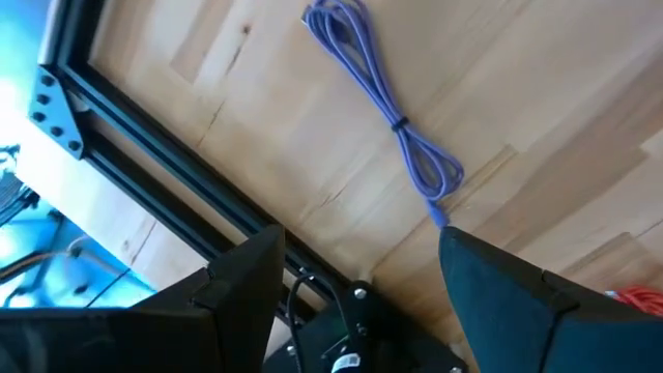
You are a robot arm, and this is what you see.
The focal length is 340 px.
- viewer distance to the point at x=505, y=326: 2.9 inches
- distance from camera to the point at x=174, y=152: 11.4 inches
- the point at x=367, y=101 range from camera: 9.5 inches
- the point at x=405, y=279 to the point at x=174, y=152 straight line: 9.0 inches
